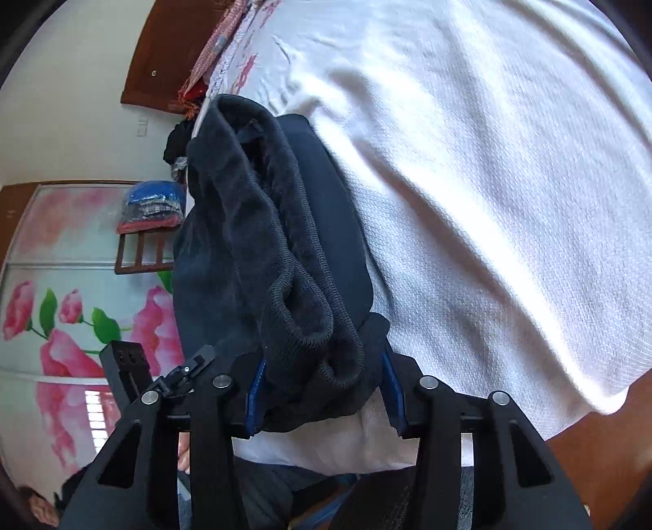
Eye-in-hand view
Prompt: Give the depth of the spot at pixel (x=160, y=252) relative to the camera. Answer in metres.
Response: ~1.250 m

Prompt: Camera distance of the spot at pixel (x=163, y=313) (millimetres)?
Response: ~1365 mm

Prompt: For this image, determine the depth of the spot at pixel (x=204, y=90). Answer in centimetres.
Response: ~96.0 cm

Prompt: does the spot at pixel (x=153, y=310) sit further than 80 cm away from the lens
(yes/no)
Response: Yes

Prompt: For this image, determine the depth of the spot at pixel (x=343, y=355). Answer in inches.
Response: ~3.6 in

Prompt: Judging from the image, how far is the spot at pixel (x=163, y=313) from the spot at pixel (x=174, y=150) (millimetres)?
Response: ~1104 mm

